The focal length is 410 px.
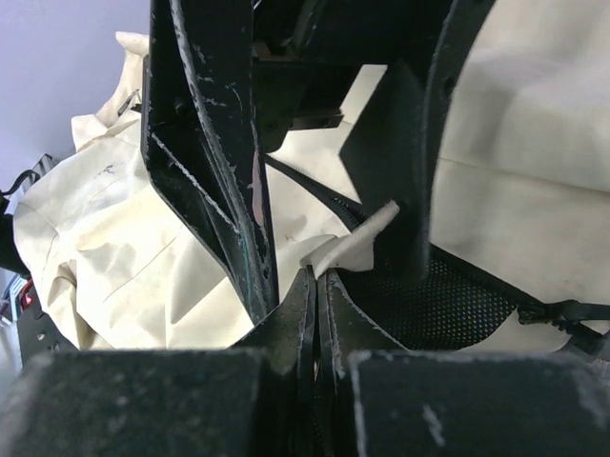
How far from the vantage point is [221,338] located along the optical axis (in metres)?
0.27

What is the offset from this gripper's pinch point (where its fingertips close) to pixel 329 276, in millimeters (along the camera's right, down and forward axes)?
(3, -2, -16)

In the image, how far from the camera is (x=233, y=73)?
0.372ft

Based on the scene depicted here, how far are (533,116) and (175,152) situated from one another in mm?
161

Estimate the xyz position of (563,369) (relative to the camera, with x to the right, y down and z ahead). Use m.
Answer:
(0.021, 0.012, 0.033)

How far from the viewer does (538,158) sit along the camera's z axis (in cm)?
19.2

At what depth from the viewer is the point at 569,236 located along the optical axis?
0.20 m

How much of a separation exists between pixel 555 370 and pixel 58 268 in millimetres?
420

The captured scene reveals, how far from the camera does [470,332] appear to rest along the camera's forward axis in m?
0.21

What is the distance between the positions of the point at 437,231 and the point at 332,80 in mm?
114

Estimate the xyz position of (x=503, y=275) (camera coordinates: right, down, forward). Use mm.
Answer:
(103, 24, 209)

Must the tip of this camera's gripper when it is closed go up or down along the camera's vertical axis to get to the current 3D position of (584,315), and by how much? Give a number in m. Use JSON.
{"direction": "down", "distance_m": 0.021}

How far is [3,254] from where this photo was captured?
483 mm

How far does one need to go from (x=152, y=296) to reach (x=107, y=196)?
167mm

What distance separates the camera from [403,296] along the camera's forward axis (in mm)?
235

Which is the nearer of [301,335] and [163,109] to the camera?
[301,335]

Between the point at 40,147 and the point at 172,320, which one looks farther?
the point at 40,147

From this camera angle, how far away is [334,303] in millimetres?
107

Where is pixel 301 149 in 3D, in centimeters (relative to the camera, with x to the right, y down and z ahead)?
(-0.2, -6.2, 32.4)

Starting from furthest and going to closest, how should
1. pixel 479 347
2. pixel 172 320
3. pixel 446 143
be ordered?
pixel 172 320 > pixel 446 143 > pixel 479 347

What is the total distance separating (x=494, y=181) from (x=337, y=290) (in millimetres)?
156

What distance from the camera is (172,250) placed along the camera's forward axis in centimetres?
33.9

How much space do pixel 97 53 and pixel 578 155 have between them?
2.540ft

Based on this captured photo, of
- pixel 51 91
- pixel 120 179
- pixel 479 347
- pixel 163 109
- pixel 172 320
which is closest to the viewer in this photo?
pixel 163 109

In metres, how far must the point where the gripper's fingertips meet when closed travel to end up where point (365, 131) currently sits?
0.07

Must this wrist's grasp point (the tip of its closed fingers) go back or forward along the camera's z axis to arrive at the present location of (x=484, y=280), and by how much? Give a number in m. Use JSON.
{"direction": "forward", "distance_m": 0.064}

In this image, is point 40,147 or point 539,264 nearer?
point 539,264
